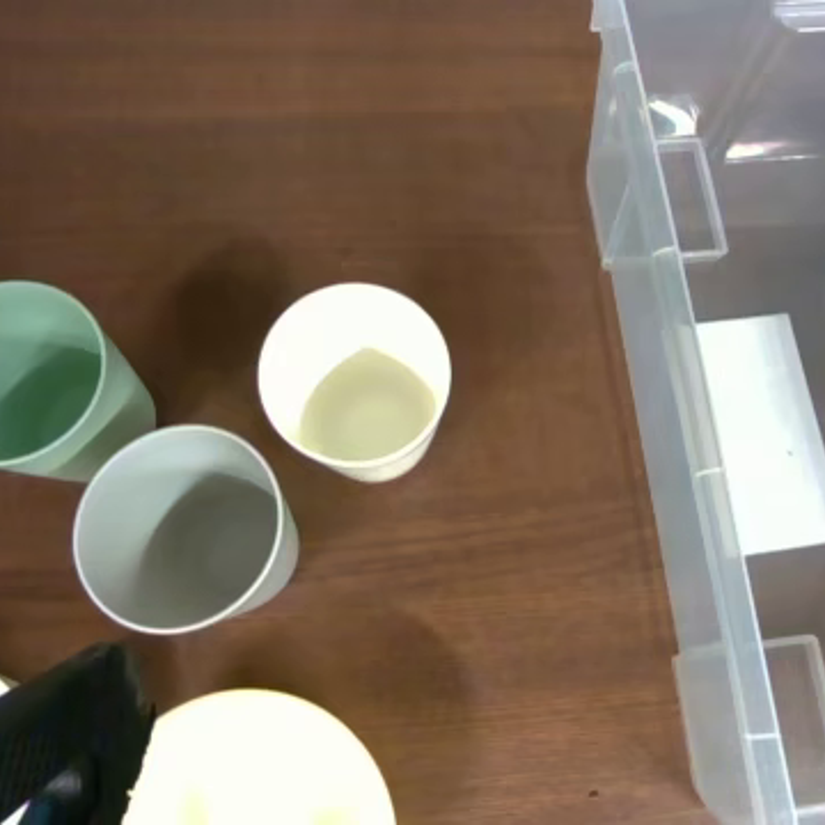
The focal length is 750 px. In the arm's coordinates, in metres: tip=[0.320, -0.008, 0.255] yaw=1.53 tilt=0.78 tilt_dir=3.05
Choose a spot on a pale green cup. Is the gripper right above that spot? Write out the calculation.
Pale green cup: at (26, 399)
Where the gripper would land: (477, 666)
Gap right in the image ≈ -0.217 m
Gap up in the image ≈ 0.116 m
Image right, in the arm's axes = (cos(yaw), sin(yaw)) = (cos(1.53), sin(1.53)) = (0.041, 0.999)
Image up, in the arm's axes = (-sin(yaw), cos(yaw)) = (-0.999, 0.041)
Move = gap right × image right + gap up × image up = -0.217 × (0.041, 0.999) + 0.116 × (-0.999, 0.041) = (-0.125, -0.212) m
New position = tip + move = (0.320, -0.008) + (-0.125, -0.212) = (0.195, -0.220) m
Length of the move = √((-0.125)² + (-0.212)²) = 0.246 m
Lined up (within 0.02 m)? 0.246 ≥ 0.02, so no
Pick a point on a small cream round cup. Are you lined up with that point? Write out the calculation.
Small cream round cup: at (347, 319)
Where the gripper would land: (477, 666)
Gap right in the image ≈ -0.062 m
Gap up in the image ≈ 0.144 m
Image right, in the arm's axes = (cos(yaw), sin(yaw)) = (cos(1.53), sin(1.53)) = (0.041, 0.999)
Image up, in the arm's axes = (-sin(yaw), cos(yaw)) = (-0.999, 0.041)
Move = gap right × image right + gap up × image up = -0.062 × (0.041, 0.999) + 0.144 × (-0.999, 0.041) = (-0.146, -0.056) m
New position = tip + move = (0.320, -0.008) + (-0.146, -0.056) = (0.174, -0.064) m
Length of the move = √((-0.146)² + (-0.056)²) = 0.156 m
Lined up (within 0.02 m)? 0.156 ≥ 0.02, so no
